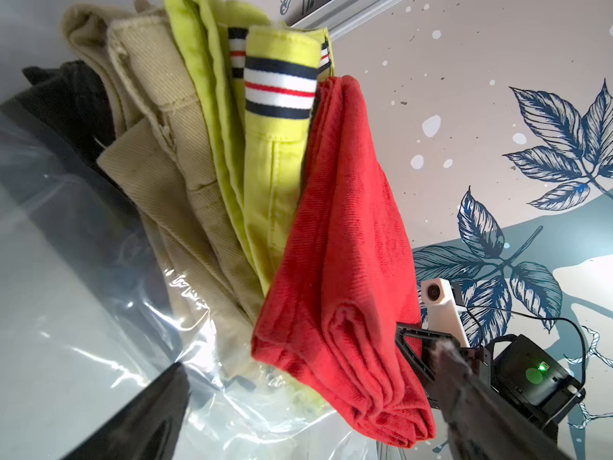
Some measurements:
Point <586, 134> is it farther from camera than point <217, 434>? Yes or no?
yes

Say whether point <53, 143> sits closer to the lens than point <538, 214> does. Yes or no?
yes

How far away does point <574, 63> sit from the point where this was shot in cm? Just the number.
36.2

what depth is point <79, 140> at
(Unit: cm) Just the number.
12.4

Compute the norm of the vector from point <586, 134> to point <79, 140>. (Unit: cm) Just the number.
59.5

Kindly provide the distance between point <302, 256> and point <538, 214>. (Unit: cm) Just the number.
49.9

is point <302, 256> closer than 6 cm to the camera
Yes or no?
no

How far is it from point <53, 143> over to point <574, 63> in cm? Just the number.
59.3

